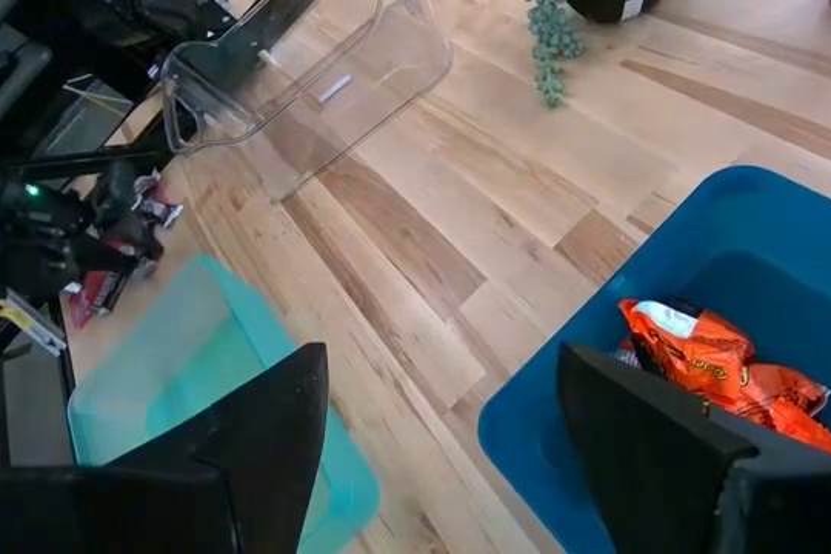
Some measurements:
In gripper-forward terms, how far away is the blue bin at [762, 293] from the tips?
15.1 centimetres

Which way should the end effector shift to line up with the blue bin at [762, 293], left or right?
right

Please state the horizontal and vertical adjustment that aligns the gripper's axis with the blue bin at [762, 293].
right 18.3 centimetres, down 4.6 centimetres

